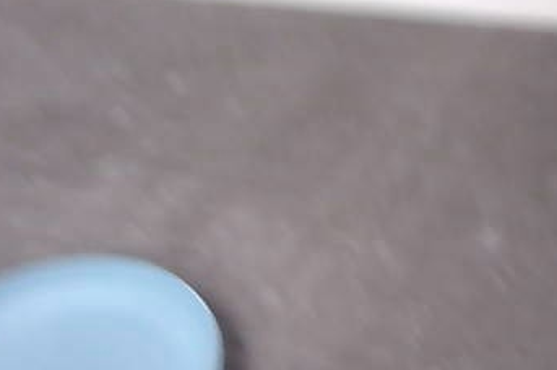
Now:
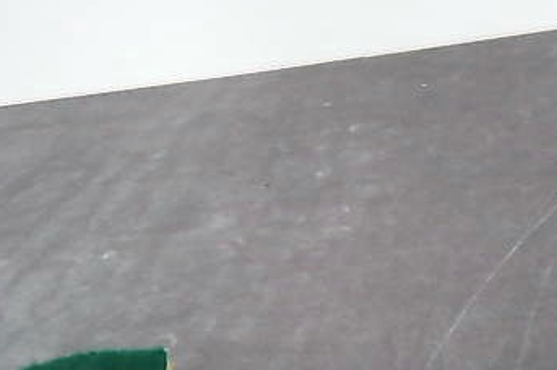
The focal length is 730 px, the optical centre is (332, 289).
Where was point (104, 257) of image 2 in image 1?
[379, 250]
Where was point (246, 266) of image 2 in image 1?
[515, 309]
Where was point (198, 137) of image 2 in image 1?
[472, 106]
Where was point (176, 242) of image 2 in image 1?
[446, 252]
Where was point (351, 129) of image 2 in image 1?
out of view
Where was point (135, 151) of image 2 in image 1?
[407, 109]
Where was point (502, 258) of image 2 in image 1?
out of view
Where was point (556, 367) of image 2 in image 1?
out of view
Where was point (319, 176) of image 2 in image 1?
out of view
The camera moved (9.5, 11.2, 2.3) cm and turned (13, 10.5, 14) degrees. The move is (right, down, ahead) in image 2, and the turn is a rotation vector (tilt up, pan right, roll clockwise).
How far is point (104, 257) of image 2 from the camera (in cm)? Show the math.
Match in image 1: (379, 250)
Lens distortion: small
With the camera's turn undone = (379, 250) rotated by (-13, -10.5, -14) degrees = (255, 422)
Parallax in y = 422 - 257 = 165 px
Pixels from centre = 422 - 289 = 133 px
Depth = (focal length * move down - pixels from centre * move ahead) / parallax = (730 * 11.2 - 133 * 2.3) / 165 = (8176 - 305.9) / 165 = 7870.1 / 165 = 47.7 cm
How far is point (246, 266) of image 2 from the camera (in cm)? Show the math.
Match in image 1: (515, 309)
Lens distortion: small
With the camera's turn undone = (515, 309) rotated by (-13, -10.5, -14) degrees = (401, 445)
Parallax in y = 445 - 266 = 179 px
Pixels from centre = 445 - 289 = 156 px
Depth = (focal length * move down - pixels from centre * move ahead) / parallax = (730 * 11.2 - 156 * 2.3) / 179 = (8176 - 358.8) / 179 = 7817.2 / 179 = 43.7 cm
